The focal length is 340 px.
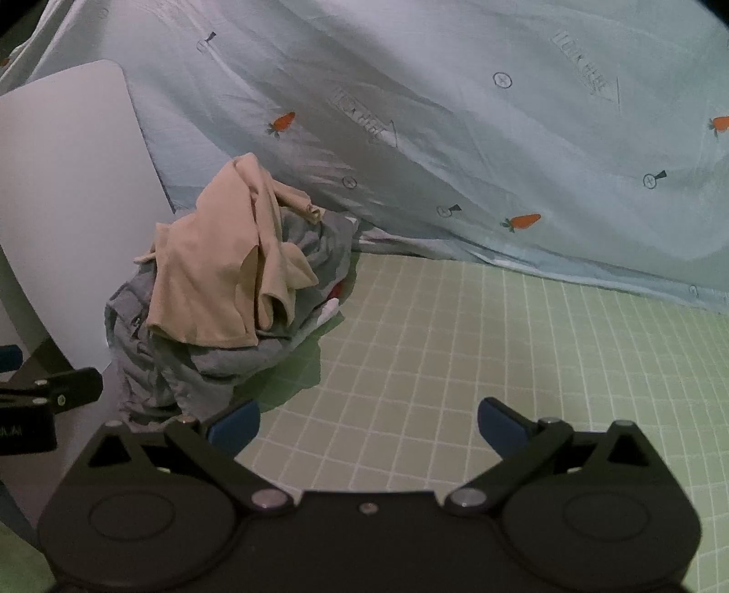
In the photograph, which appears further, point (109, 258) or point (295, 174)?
point (295, 174)

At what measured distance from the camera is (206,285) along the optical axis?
1.151ft

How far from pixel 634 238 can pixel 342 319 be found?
0.53m

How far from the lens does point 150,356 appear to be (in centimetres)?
34.4

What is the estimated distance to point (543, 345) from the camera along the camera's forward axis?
1.447 ft

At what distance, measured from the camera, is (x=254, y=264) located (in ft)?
1.28

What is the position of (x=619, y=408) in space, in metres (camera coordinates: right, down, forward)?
(0.314, 0.119, 0.335)

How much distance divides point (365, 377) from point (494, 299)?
25.4 centimetres

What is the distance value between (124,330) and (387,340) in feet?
1.20

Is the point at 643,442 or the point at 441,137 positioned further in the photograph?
the point at 441,137

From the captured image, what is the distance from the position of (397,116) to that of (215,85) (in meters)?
0.38

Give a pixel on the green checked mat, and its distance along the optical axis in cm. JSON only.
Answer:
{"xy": [479, 365], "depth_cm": 43.0}

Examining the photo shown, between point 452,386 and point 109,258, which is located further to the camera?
point 109,258

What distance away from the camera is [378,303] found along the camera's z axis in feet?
1.82

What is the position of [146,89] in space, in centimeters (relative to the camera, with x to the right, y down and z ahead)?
(-47.1, -47.2, 47.2)

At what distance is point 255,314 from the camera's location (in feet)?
1.27

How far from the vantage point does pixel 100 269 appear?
0.47m

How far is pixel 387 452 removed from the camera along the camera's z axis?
0.35 meters
